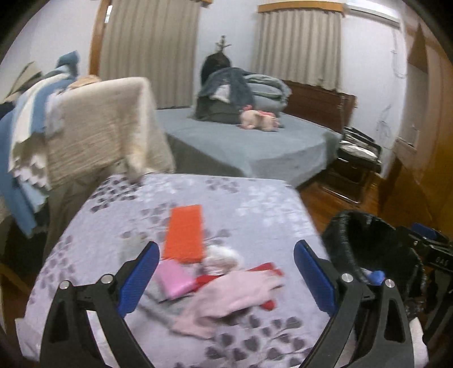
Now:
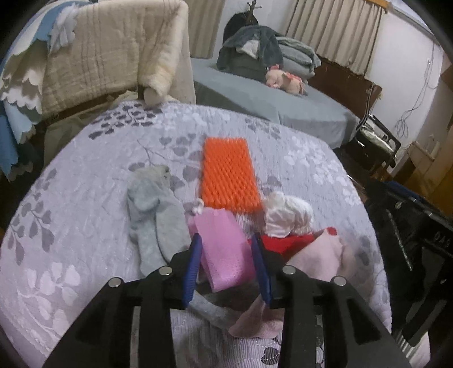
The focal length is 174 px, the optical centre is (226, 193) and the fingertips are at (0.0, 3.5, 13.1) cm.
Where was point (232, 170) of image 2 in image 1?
[187, 232]
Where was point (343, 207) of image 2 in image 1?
[290, 242]
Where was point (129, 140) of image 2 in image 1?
[120, 213]
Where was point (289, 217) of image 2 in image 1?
[220, 262]
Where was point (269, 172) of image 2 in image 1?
[221, 226]
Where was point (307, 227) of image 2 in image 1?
[237, 266]
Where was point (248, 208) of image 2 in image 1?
[194, 258]
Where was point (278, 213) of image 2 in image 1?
[210, 260]
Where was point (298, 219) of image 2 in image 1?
[226, 262]
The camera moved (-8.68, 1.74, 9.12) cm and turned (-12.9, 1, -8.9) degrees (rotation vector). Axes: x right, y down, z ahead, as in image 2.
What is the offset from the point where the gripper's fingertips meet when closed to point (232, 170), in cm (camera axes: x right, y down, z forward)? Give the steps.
In image 1: (187, 232)
Lens distortion: small
Without the rotation = (187, 232) rotated by (12.9, -1, 8.9) degrees = (182, 186)
Parallax in x = 182 - 232 = -50 px
Pixels from centre = 182 - 226 = -44 px
Depth = (focal length · move right - pixels from centre · move ahead) / parallax = (174 · (-8.68) - (-44) · 9.12) / (-50) = (-1510.32 - (-401.28)) / (-50) = -1109.04 / (-50) = 22.2 cm
Right of the camera = (x - centre x) · depth / focal length = (232 - 226) · 22.2 / 174 = 0.8 cm
Down from the camera = (y - centre y) · depth / focal length = (170 - 193) · 22.2 / 174 = -2.9 cm
From the fingertips = (right, down, depth) - fingertips = (0.8, -2.9, 22.2) - (0.0, 3.5, 13.1) = (0.8, -6.4, 9.1) cm
Between the fingers? no
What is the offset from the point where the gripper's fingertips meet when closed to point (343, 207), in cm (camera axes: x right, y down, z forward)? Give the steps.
In image 1: (290, 242)
Lens distortion: too large to triangulate
Estimated depth ≈ 24.1 cm
Right of the camera ≈ 19.6 cm
Down from the camera ≈ 2.5 cm
From the fingertips = (right, down, depth) - fingertips = (19.6, 2.5, 24.1) - (0.0, 3.5, 13.1) = (19.6, -1.0, 11.0) cm
Between the fingers? no
